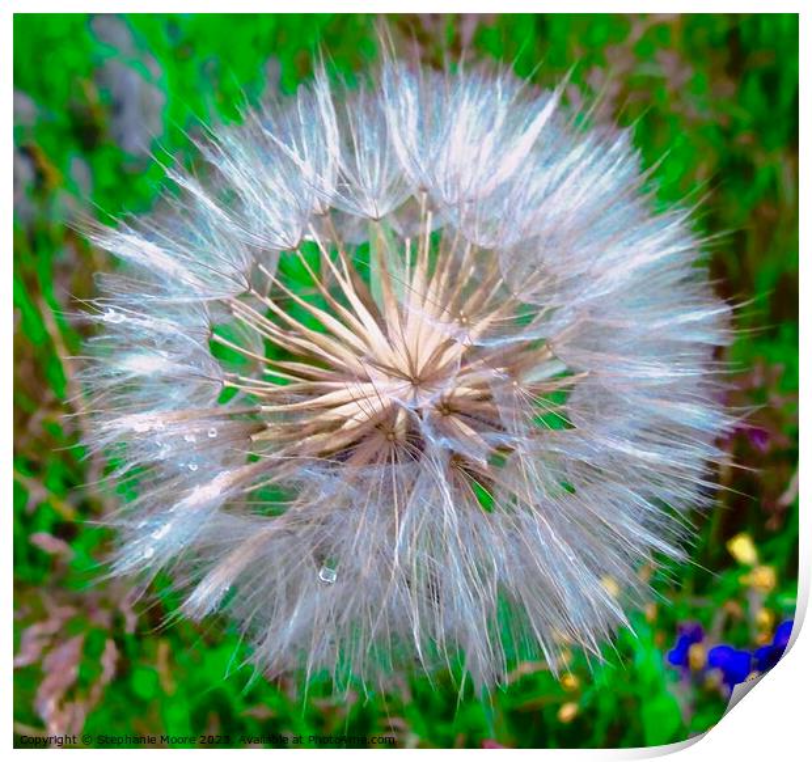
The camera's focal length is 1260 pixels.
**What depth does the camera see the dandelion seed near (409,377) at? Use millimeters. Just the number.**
163

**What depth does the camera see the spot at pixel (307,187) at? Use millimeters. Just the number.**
162

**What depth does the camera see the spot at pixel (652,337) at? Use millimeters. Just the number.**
162

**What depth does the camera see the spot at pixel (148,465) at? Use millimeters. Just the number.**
168

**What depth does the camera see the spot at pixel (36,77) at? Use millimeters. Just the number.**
170

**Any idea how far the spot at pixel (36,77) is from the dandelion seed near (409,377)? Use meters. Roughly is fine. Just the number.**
0.07

